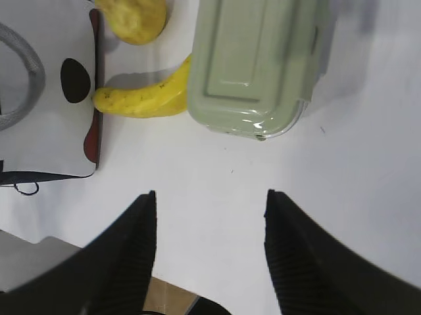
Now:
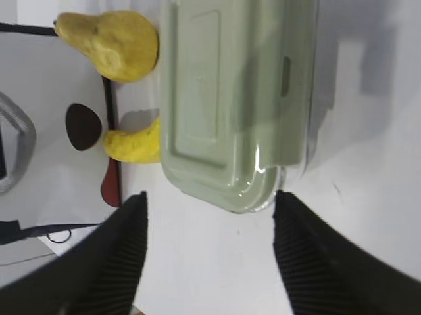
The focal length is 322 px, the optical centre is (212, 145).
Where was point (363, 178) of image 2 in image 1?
[343, 121]
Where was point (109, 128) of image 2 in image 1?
[97, 88]
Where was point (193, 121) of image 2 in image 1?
[230, 67]
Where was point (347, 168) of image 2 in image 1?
[332, 116]
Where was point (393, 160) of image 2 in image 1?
[364, 108]
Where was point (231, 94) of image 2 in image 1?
[272, 46]
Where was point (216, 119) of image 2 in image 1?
[255, 65]
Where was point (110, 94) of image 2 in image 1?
[98, 57]
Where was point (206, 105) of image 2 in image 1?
[246, 55]
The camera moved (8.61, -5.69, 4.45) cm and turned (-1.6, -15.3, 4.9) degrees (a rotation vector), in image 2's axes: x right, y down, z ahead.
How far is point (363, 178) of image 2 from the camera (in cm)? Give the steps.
Match in image 1: (343, 121)
Lens distortion: small
Without the rotation = (343, 121) rotated by (1.6, 15.3, -4.9) degrees = (455, 90)
Shift in x = 455 − 363 = 92 px
Pixels from centre = 455 − 212 = 243 px
Depth = (focal length × move right − pixels from centre × move ahead) ÷ shift = (322 × 8.61 − 243 × 4.45) ÷ 92 = (2772.42 − 1081.35) ÷ 92 = 1691.07 ÷ 92 = 18.4 cm
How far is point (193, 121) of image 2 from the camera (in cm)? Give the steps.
Match in image 1: (230, 67)
Lens distortion: small
Without the rotation = (230, 67) rotated by (1.6, 15.3, -4.9) degrees = (312, 48)
Shift in x = 312 − 193 = 119 px
Pixels from centre = 312 − 212 = 100 px
Depth = (focal length × move right − pixels from centre × move ahead) ÷ shift = (322 × 8.61 − 100 × 4.45) ÷ 119 = (2772.42 − 445) ÷ 119 = 2327.42 ÷ 119 = 19.6 cm
